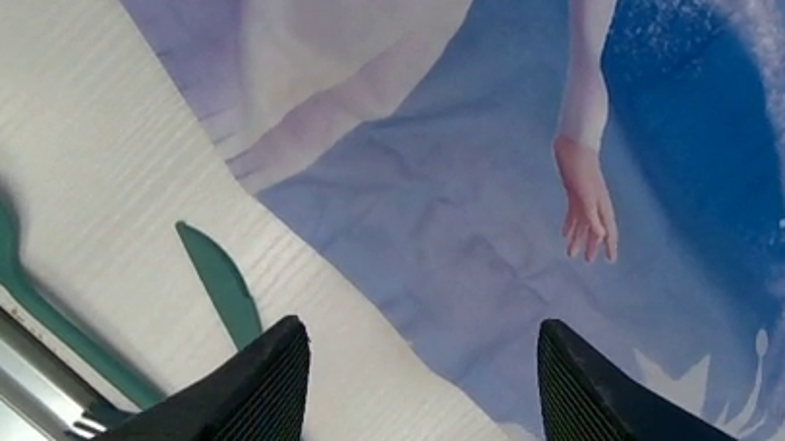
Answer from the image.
> I want to add a text label beside the teal knife at [225, 285] on its side facing the gripper. Should it go to the left or right of the teal knife at [225, 285]?
right
> Ignoring the half of the frame that the teal knife at [225, 285] is in, which half remains to look at, left or right?
right
